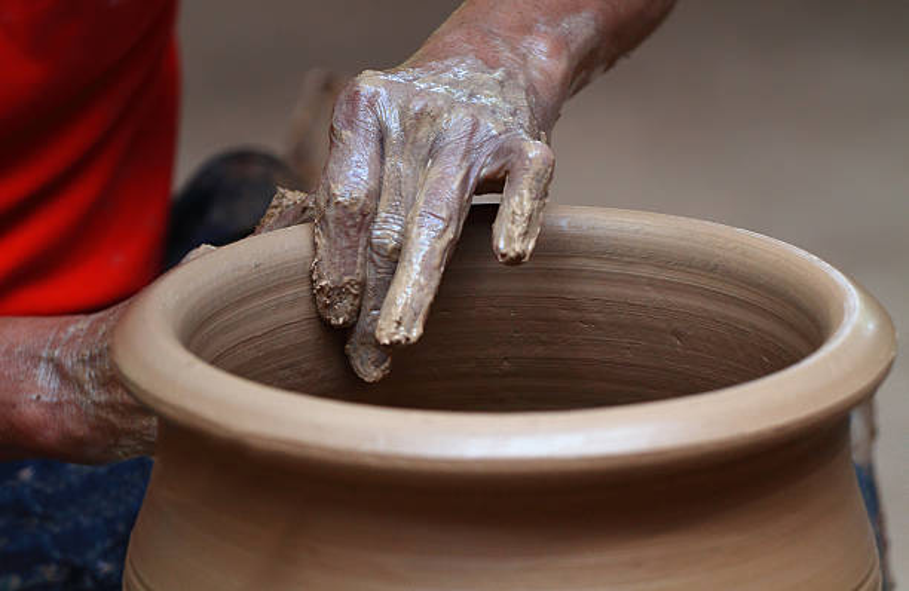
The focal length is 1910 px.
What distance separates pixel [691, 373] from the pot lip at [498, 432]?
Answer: 35 centimetres.
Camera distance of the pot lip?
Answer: 92 centimetres.
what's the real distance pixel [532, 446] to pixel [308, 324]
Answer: 35 centimetres.
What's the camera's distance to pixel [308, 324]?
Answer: 123 centimetres.
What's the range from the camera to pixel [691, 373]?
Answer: 124 centimetres.
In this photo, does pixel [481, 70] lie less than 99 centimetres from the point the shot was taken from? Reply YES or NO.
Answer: NO.
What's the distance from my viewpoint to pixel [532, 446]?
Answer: 91 centimetres.
